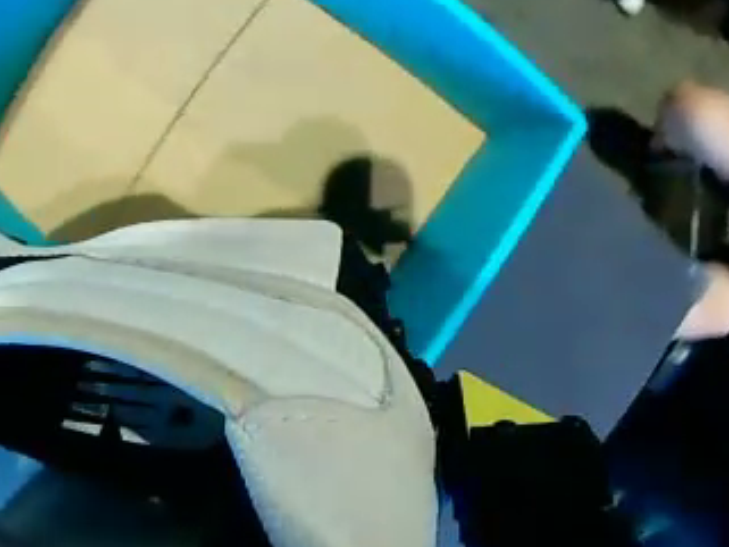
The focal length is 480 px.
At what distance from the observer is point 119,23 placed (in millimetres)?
311

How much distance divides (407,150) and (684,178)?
53.03 inches

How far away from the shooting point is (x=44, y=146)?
32.4 centimetres

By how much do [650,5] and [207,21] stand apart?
1.489 m

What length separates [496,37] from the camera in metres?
0.226

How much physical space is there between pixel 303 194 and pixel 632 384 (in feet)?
1.324

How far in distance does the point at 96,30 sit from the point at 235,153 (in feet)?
0.534

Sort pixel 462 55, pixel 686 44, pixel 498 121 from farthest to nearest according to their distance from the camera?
pixel 686 44 > pixel 498 121 > pixel 462 55

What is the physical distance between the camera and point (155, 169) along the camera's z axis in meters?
0.344

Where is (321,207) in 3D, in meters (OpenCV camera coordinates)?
(-0.034, -0.050, 0.368)

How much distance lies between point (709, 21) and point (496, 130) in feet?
5.260

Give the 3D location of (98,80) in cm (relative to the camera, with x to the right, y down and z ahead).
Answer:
(-21.9, -14.4, 32.0)

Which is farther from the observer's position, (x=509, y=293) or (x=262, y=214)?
(x=509, y=293)

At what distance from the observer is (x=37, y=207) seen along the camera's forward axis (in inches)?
13.17

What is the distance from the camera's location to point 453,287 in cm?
27.4

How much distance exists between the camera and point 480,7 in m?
1.098

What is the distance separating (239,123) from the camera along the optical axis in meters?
0.345

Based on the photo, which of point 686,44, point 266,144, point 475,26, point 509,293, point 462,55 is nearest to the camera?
point 475,26

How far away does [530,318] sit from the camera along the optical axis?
425 mm

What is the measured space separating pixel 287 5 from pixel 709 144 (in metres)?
0.819

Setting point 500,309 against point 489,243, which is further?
point 500,309

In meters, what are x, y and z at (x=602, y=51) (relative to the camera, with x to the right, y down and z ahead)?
(0.700, -0.645, 1.171)

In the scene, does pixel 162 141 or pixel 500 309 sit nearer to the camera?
pixel 162 141
